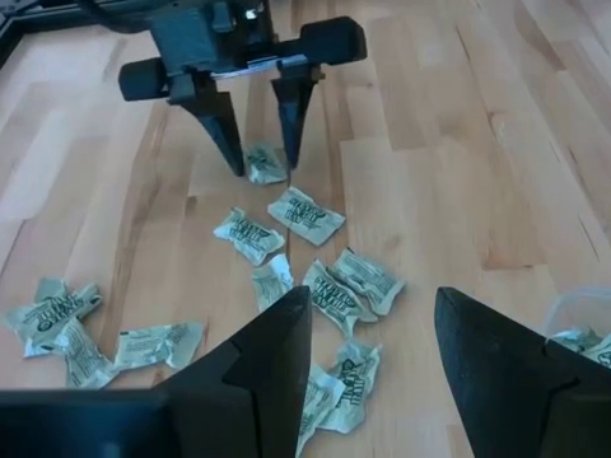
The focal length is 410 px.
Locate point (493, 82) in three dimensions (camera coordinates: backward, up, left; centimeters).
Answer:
(-37.6, 13.9, -17.7)

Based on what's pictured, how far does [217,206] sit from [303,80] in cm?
12.0

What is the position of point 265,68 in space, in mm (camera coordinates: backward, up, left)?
(-312, 120, 29)

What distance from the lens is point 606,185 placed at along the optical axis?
0.290 metres

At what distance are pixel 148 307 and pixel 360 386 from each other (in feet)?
0.520

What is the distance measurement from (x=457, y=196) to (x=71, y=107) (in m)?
0.405

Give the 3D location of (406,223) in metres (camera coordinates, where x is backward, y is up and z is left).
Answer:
(-0.301, 0.004, -0.075)

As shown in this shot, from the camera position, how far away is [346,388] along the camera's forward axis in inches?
9.15

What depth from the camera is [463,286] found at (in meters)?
0.264

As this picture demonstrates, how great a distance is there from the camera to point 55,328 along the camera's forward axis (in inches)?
11.18

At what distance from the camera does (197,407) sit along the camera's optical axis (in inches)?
1.62

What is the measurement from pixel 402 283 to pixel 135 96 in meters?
0.243

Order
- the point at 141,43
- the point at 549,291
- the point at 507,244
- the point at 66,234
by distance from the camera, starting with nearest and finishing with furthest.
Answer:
the point at 549,291 → the point at 507,244 → the point at 66,234 → the point at 141,43

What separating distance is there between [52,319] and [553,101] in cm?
43.0

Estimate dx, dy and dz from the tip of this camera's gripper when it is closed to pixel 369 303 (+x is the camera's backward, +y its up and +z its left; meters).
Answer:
(-0.158, -0.028, -0.024)

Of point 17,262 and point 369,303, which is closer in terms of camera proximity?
point 369,303

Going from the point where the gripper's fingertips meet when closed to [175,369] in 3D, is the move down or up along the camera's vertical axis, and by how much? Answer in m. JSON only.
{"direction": "down", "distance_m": 0.069}

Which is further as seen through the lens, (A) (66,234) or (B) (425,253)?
(A) (66,234)

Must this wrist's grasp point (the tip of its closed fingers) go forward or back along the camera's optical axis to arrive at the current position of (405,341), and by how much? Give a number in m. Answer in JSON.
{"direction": "forward", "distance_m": 0.142}

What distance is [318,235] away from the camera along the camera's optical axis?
304mm

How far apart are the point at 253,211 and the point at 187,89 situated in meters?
0.103

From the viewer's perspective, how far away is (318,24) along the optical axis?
278 millimetres

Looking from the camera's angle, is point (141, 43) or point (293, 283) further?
point (141, 43)

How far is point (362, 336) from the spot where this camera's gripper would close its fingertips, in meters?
0.157

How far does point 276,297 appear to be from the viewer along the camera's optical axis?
279mm

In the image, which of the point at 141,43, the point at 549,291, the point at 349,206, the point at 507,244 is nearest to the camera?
the point at 549,291

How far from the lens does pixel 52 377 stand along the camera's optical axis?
277 mm
